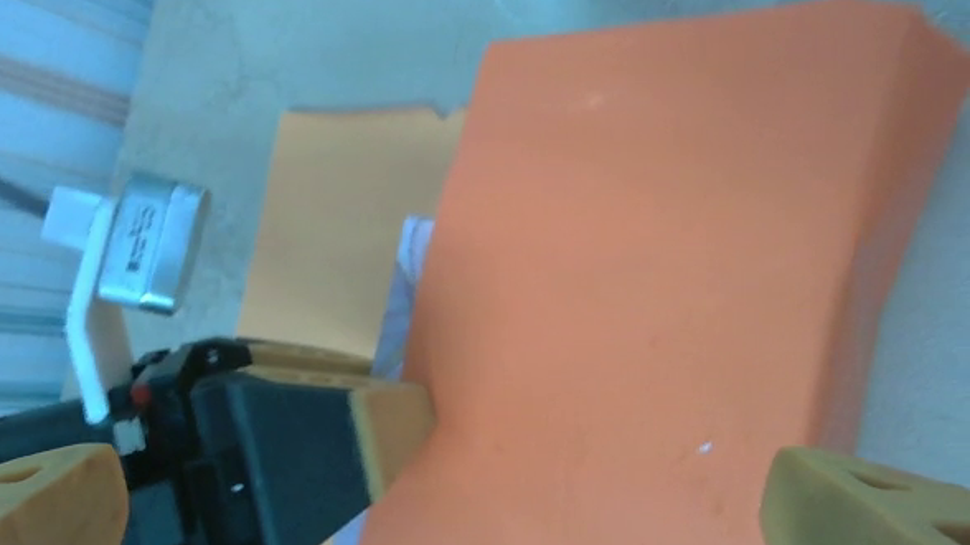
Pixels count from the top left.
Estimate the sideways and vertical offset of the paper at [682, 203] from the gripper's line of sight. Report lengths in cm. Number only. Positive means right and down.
[6.6, -0.1]

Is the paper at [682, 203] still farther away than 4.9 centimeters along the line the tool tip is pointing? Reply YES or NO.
YES

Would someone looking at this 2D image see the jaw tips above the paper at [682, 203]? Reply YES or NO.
NO

